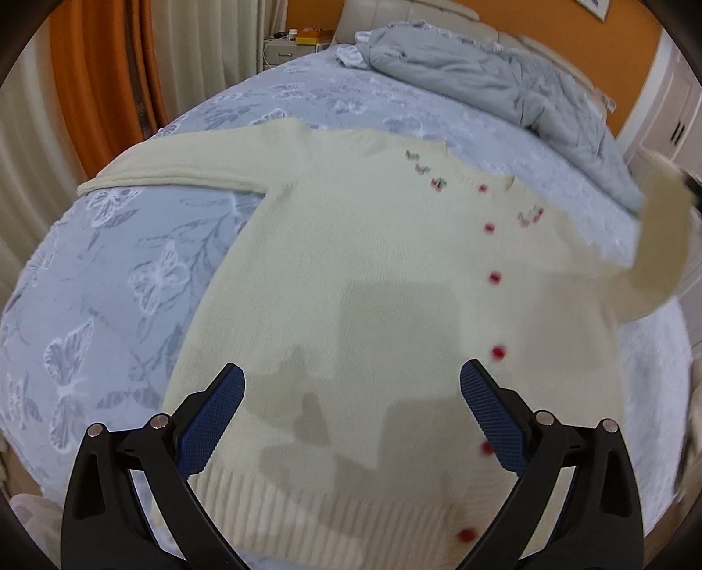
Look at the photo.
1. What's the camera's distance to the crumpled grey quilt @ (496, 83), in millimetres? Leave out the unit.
688
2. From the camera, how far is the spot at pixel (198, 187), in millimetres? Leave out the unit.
277
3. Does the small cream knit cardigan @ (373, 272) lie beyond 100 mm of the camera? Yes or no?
yes
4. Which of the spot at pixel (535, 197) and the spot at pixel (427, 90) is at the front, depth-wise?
spot at pixel (535, 197)
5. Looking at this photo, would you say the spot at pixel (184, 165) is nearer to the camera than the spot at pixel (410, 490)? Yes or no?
no
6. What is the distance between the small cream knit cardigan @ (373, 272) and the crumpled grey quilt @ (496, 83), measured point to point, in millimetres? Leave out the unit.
1015
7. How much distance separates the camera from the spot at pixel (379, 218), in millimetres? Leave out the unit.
285
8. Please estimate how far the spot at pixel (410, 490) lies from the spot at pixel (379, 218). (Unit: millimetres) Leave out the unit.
257
